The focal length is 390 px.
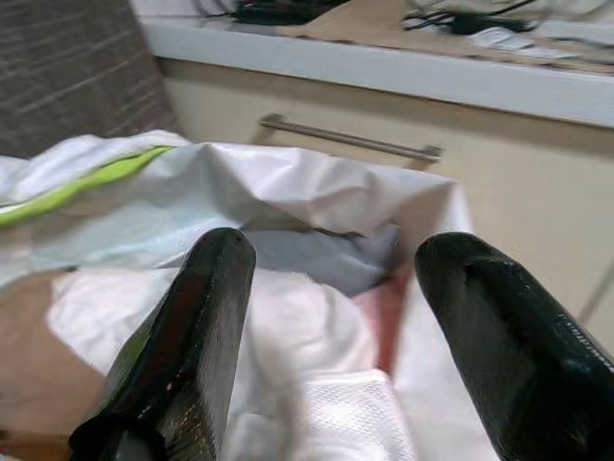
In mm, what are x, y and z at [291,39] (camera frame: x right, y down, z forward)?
(-16, -183, 381)

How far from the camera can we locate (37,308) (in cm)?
25.1

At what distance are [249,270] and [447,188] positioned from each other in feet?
0.616

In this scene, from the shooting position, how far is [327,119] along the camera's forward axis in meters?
0.405

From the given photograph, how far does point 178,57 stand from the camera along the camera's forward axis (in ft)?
1.450

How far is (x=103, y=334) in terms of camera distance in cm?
25.5

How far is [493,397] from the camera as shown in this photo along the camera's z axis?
0.070 m

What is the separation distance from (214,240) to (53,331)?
22.1 cm

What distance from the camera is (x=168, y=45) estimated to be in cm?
43.8

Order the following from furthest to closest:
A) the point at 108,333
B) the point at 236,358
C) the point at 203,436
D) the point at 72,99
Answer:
the point at 72,99
the point at 108,333
the point at 236,358
the point at 203,436

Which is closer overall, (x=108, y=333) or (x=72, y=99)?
(x=108, y=333)

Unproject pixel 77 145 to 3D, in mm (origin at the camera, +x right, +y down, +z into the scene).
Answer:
(-171, -60, 287)

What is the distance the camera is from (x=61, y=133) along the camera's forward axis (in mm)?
349

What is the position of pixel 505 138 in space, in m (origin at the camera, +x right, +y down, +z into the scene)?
(0.173, -0.076, 0.339)

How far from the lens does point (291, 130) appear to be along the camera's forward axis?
425mm

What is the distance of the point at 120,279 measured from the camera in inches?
11.68

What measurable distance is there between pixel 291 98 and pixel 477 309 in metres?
0.376

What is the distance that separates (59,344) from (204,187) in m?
0.160

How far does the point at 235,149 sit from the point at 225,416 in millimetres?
254

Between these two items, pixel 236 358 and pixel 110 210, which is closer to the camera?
pixel 236 358

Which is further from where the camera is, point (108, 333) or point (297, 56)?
point (297, 56)

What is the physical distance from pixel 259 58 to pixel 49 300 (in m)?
0.293

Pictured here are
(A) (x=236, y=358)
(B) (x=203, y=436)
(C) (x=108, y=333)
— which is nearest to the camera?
(B) (x=203, y=436)
